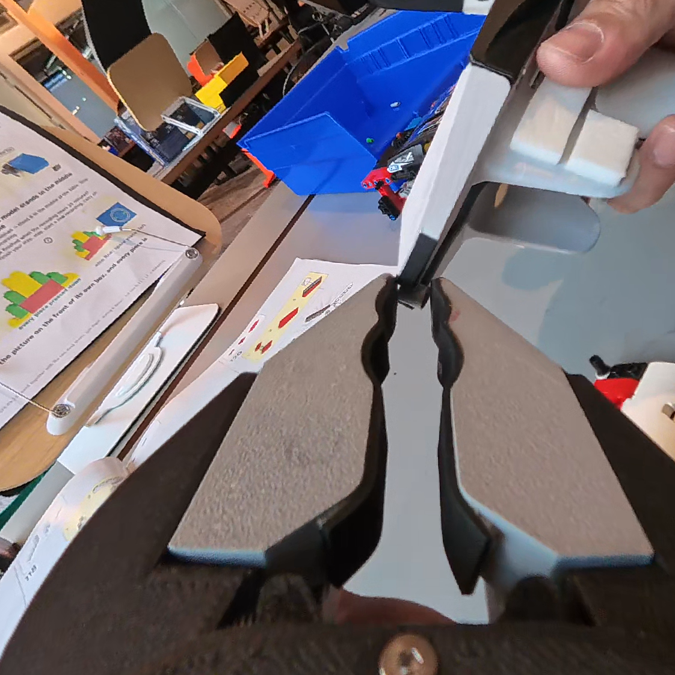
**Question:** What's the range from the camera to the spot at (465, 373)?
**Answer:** approximately 3.6 inches

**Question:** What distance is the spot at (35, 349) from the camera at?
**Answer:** approximately 18.7 inches

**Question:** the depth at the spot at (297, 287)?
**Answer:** approximately 19.0 inches

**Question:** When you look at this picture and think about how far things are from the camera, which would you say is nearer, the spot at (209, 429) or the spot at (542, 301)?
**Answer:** the spot at (209, 429)

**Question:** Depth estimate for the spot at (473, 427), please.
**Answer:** approximately 3.2 inches

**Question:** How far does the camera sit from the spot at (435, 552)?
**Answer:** approximately 8.1 inches

